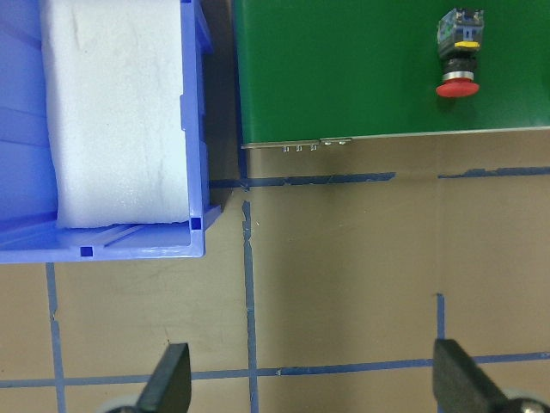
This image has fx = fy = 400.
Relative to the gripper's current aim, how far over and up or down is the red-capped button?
Right by 15.9 centimeters; up by 14.7 centimeters.
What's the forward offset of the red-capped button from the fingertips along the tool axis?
24.7 centimeters.
